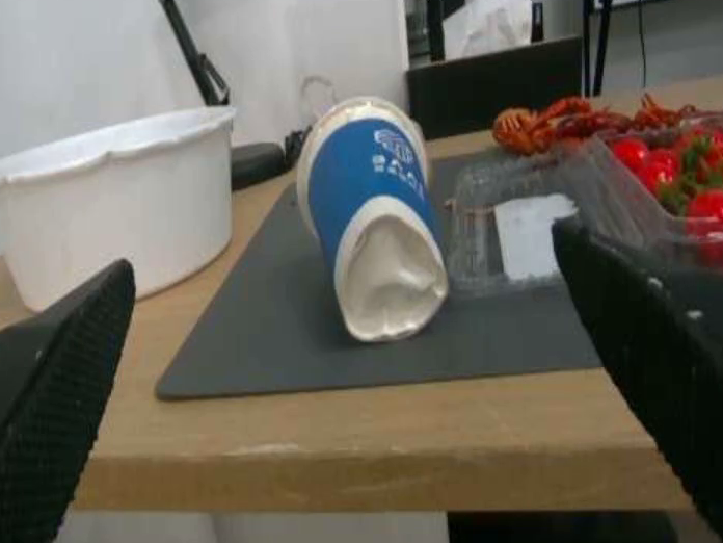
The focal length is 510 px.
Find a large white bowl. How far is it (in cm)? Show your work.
Position in the image: (137, 189)
Edge pixels: (1, 246), (230, 183)
Span in pixels = √((230 − 1)² + (246 − 183)²) = 238 px
Real span ≈ 18.5 cm
Depth = focal length × real span / span in pixels = 510 × 18.5 / 238 = 39.6 cm
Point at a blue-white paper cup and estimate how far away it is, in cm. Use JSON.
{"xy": [366, 207], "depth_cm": 26.1}
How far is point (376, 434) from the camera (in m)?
0.22
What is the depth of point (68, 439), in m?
0.09
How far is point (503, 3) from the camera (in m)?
0.72
